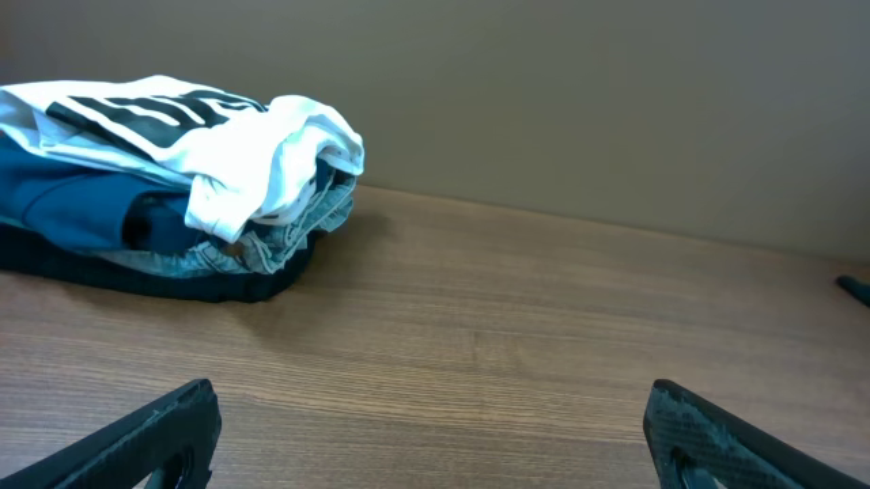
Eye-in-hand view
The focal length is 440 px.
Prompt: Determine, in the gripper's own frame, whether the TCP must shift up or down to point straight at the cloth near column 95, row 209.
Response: down

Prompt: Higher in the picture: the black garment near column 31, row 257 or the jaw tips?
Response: the black garment near column 31, row 257

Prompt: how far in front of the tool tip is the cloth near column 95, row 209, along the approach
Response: 20.4 cm

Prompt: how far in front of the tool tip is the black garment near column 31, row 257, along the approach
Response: 22.9 cm

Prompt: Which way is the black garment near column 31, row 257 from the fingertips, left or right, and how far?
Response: 31.3 cm to the left

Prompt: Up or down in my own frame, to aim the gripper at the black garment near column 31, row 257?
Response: down

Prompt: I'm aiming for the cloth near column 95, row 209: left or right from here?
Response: left

